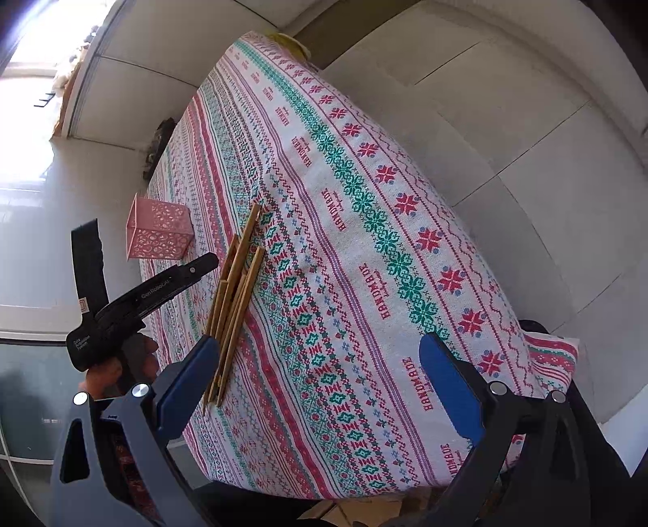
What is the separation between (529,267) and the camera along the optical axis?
32.9 centimetres

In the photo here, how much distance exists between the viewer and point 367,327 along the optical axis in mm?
173

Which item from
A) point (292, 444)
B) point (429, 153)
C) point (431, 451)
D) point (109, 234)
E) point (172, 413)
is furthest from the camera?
point (109, 234)

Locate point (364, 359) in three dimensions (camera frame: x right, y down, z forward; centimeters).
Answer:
(3.3, 6.5, 17.1)

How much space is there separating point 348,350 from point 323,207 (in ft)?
0.373

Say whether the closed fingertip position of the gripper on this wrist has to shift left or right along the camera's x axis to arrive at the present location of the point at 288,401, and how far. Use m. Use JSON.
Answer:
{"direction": "left", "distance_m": 0.030}

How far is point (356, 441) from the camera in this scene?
16.9 cm

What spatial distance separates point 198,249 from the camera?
340mm

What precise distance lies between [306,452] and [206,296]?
0.760 ft

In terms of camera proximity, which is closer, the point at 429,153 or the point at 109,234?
the point at 429,153

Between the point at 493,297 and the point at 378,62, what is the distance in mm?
707

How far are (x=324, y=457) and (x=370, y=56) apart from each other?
870 mm

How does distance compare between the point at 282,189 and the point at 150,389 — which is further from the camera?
the point at 282,189

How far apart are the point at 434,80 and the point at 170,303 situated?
75.6 centimetres

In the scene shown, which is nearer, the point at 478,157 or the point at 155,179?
the point at 478,157

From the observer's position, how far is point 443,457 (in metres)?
0.123

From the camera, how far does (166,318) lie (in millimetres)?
429

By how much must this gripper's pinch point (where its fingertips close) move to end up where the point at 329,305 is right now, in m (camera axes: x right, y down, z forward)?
(0.007, -0.008, 0.064)

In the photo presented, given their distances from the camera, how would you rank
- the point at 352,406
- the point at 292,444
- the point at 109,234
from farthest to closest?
1. the point at 109,234
2. the point at 292,444
3. the point at 352,406

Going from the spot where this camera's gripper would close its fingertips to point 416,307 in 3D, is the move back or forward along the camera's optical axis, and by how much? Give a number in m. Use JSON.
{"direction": "forward", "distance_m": 0.023}

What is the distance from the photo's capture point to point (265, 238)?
241 mm

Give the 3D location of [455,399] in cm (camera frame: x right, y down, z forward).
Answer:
(5.1, 4.9, 7.5)

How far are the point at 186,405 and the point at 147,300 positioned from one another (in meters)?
0.136

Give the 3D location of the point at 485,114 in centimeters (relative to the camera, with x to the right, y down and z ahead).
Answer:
(34.5, -32.0, 35.7)

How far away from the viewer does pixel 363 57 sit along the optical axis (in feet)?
1.743

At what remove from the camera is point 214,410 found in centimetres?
30.7

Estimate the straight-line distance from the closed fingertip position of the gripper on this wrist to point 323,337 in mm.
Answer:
67
